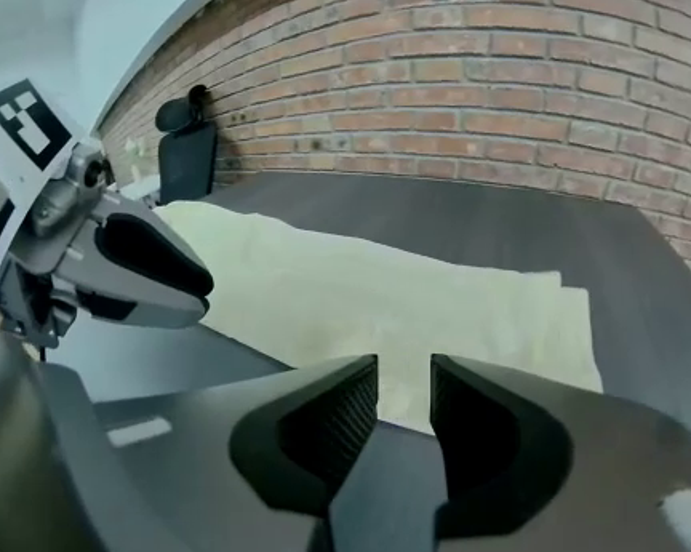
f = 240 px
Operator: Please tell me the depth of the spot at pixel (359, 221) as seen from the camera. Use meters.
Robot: I'd say 0.42 meters.
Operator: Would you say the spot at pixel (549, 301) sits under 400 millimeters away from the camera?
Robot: Yes
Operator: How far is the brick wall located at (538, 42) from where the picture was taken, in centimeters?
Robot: I'd say 23 centimeters.
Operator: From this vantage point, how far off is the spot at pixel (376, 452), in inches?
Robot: Its depth is about 6 inches.
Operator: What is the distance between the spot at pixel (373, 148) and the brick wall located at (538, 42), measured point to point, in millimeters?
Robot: approx 469 millimeters
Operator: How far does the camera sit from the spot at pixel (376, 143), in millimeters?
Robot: It's roughly 572 millimeters from the lens.
